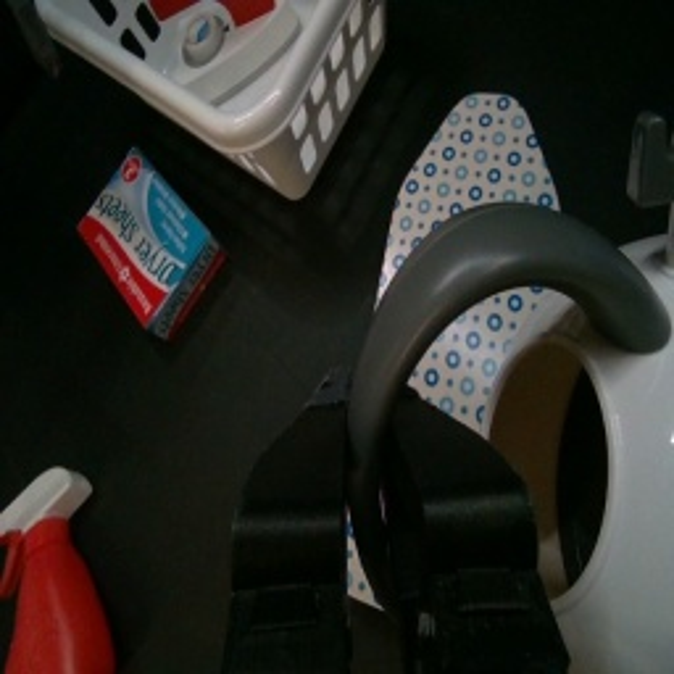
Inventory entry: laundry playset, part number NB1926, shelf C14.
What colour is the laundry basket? The laundry basket is white.
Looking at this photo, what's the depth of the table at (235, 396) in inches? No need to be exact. Around 13 inches.
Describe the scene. A black gripper is at the grey curved handle of a white object with a round opening, over a dark surface. Around it are a toy-like ironing board with a ring pattern, a box of dryer sheets, a basket with items in it, and part of a spray bottle.
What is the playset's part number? NB1926
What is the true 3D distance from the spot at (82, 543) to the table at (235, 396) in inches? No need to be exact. Around 6 inches.
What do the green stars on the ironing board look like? They're blue rings and dots, not green stars.
